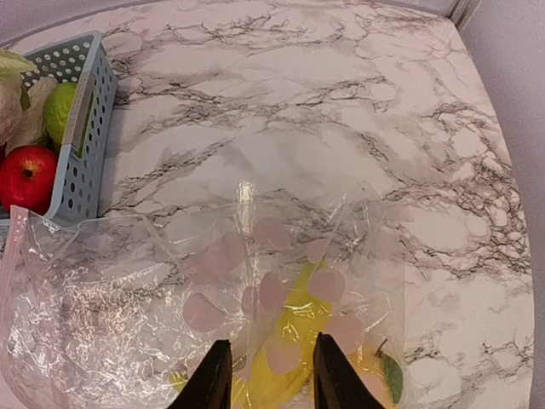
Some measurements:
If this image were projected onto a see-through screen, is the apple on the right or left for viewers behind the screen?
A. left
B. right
B
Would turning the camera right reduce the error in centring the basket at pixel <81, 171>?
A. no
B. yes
A
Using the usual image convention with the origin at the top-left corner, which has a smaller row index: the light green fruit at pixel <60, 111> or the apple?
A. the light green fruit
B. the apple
A
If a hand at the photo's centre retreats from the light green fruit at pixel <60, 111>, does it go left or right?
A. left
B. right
B
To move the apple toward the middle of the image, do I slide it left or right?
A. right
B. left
A
